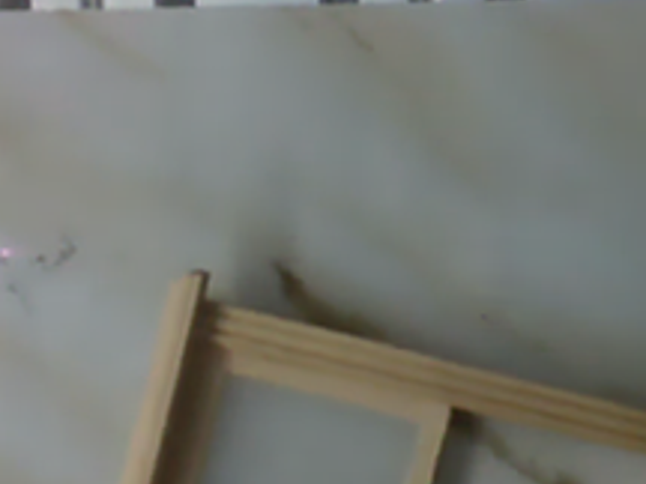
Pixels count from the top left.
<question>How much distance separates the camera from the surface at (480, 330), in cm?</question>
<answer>31.8</answer>
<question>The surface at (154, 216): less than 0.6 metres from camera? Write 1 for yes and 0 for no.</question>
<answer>1</answer>
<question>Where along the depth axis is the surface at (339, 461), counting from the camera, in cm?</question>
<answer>32.0</answer>
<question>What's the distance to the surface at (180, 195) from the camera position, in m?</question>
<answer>0.328</answer>
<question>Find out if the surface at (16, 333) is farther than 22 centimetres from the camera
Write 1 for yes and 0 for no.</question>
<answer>1</answer>
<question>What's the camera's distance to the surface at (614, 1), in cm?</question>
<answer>31.1</answer>
